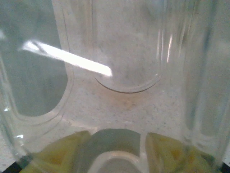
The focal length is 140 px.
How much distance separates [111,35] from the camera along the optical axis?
7.54 inches

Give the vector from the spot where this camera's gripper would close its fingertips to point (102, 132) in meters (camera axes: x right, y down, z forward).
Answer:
(-0.021, 0.030, 0.112)

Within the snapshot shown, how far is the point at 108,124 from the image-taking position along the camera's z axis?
0.204 meters

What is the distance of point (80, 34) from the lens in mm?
197

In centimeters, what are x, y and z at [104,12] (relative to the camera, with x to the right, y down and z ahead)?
(-1.5, -10.2, 19.0)

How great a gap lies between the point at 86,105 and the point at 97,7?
13.7cm

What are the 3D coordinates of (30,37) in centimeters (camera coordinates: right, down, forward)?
(-12.6, -7.4, 20.7)

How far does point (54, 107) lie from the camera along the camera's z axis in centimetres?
21.2

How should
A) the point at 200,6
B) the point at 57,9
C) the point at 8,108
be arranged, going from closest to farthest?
the point at 200,6 < the point at 57,9 < the point at 8,108

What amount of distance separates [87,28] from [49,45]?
0.063 metres

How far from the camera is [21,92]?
21.9 centimetres

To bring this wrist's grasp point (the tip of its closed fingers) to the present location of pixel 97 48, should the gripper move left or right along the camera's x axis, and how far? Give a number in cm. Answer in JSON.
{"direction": "left", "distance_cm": 2.6}

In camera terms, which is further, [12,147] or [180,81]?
[12,147]

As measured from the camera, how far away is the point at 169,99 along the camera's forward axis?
0.623 ft

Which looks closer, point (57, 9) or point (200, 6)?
point (200, 6)

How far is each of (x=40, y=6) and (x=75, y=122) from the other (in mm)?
176

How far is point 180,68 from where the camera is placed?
185 mm

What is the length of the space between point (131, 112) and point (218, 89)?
119mm

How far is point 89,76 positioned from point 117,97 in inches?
1.94

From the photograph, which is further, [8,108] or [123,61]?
[8,108]

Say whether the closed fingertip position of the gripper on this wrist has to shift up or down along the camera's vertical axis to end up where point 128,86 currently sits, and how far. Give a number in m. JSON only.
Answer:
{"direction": "up", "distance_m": 0.036}

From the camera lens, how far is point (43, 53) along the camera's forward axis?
20.6 cm

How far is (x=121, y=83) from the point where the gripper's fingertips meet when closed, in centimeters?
11.1

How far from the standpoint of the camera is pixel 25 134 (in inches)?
8.72

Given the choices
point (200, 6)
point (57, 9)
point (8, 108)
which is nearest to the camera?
point (200, 6)

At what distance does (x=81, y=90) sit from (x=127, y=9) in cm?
12.7

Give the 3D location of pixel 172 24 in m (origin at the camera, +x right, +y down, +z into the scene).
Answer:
(0.074, -0.082, 0.181)
